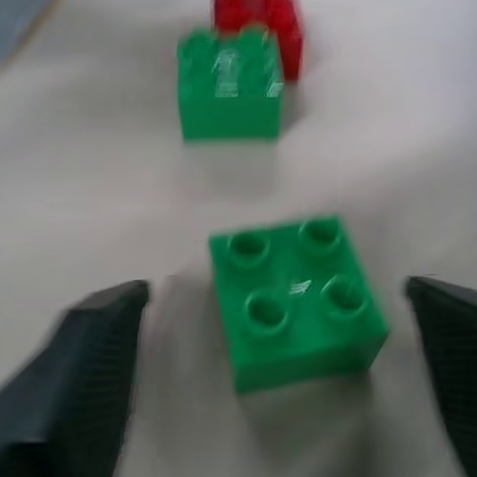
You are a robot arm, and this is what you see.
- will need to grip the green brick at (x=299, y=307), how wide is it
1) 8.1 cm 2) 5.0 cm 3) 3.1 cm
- 3
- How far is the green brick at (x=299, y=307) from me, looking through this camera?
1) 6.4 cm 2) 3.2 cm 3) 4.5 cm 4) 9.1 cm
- 4
